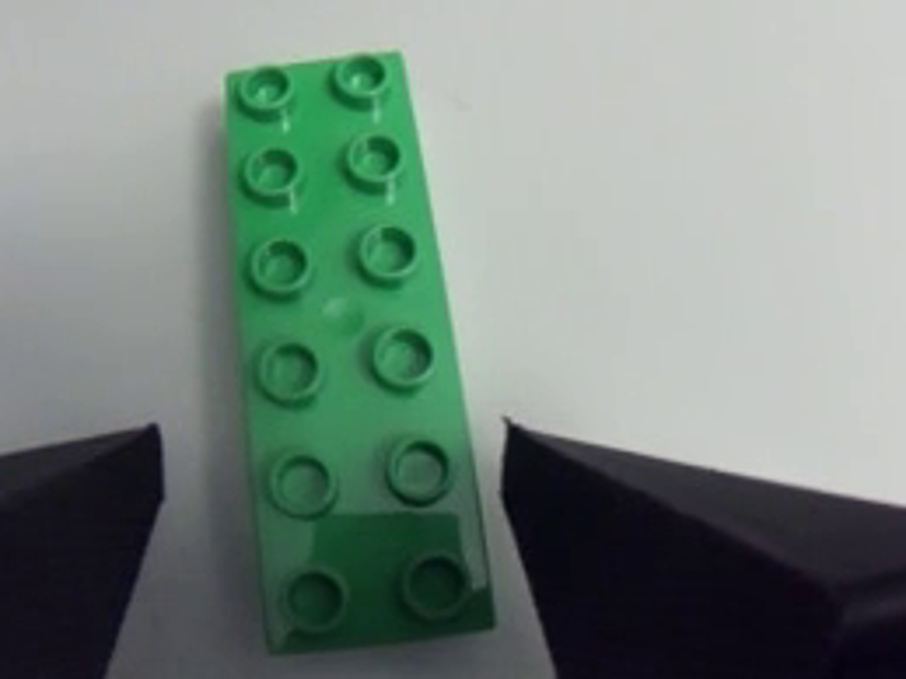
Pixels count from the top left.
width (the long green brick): 30 mm
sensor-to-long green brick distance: 117 mm
